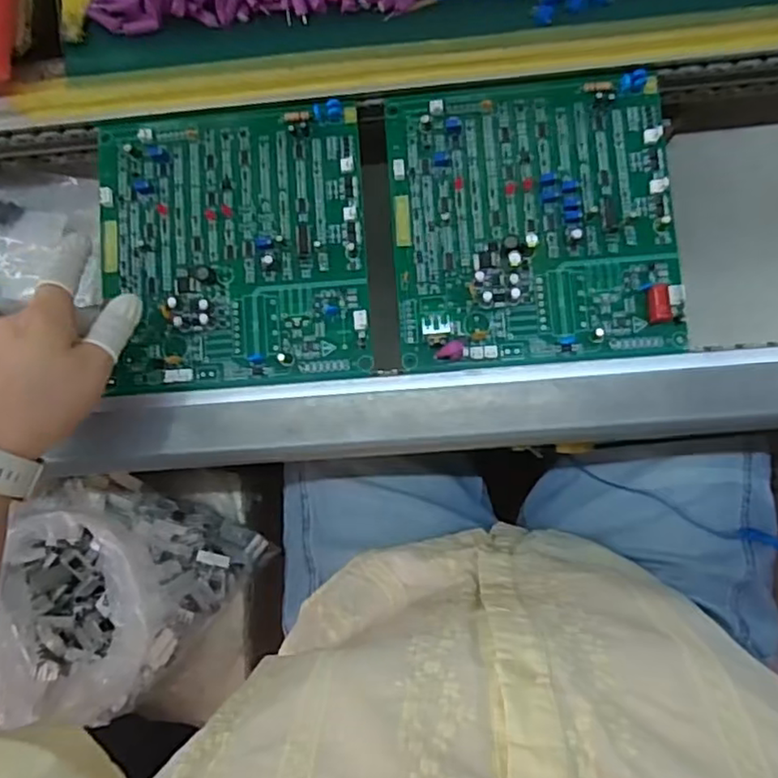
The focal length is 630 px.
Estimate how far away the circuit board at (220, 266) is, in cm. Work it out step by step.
Edge pixels: (234, 111), (234, 385)
True size ~ 18.2 cm
Size in the image = 385 - 111 = 274 px
Depth = focal length * true size / size in the image = 630 * 18.2 / 274 = 41.8 cm
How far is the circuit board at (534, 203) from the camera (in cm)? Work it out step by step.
Edge pixels: (392, 231), (672, 209)
True size ~ 18.1 cm
Size in the image = sqrt((672 - 392)**2 + (231 - 209)**2) = 281 px
Depth = focal length * true size / size in the image = 630 * 18.1 / 281 = 40.6 cm
